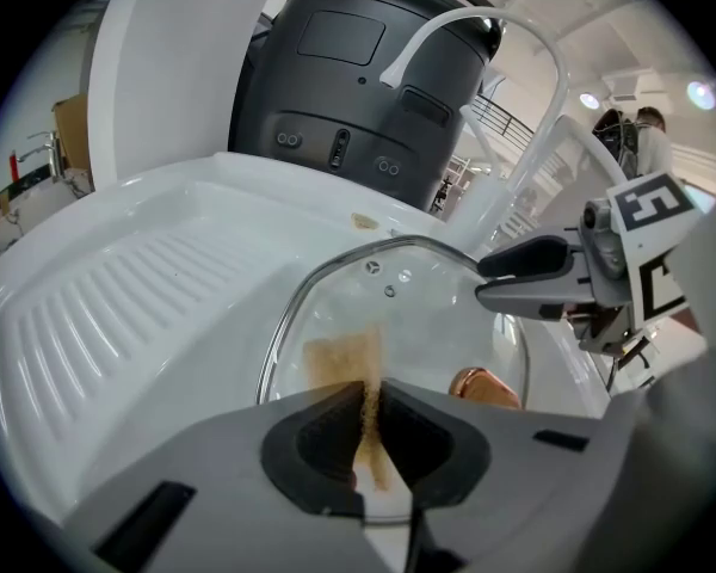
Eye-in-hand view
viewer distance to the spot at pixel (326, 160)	359 mm.
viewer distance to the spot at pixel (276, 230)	213 mm.
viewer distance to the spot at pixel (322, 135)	324 mm.
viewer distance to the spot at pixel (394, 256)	203 mm.
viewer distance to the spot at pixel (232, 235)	202 mm.
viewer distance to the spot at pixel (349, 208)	250 mm.
